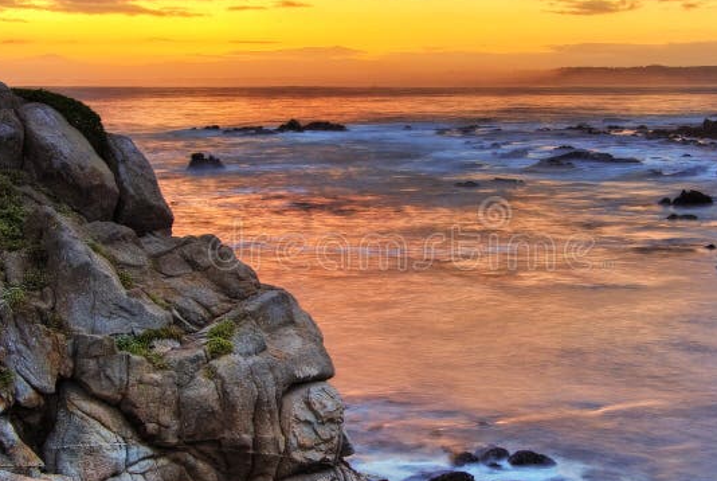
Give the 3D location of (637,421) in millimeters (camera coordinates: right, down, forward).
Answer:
(4543, 2947, 15187)

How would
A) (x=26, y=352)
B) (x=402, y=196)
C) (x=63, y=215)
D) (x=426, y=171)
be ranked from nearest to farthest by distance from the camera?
(x=26, y=352), (x=63, y=215), (x=402, y=196), (x=426, y=171)

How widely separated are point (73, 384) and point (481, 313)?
13.5 metres

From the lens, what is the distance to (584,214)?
39057 mm

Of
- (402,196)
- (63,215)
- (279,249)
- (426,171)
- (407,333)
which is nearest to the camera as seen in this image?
(63,215)

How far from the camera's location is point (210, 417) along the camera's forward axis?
9787 mm

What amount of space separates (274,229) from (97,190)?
22.9 m

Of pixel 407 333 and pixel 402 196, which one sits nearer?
pixel 407 333

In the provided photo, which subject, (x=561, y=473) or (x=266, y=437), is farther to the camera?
(x=561, y=473)

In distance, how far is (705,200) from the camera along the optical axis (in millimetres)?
39781

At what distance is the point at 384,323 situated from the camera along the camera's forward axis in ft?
69.0

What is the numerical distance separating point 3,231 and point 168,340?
233 cm

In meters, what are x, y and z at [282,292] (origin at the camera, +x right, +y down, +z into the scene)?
(-0.96, 0.65, 12.02)

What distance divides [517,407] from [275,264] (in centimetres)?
1319

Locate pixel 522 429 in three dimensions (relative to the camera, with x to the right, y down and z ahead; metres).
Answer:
(2.62, 3.01, 14.95)

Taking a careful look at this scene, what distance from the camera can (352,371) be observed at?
17837 millimetres

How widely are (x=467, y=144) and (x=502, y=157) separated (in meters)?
11.7

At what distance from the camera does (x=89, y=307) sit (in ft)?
33.7

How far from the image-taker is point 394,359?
18479mm

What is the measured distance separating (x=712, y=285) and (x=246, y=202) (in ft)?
78.8

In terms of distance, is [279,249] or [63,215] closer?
[63,215]

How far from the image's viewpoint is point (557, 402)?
16.1m

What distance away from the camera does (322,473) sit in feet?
34.4
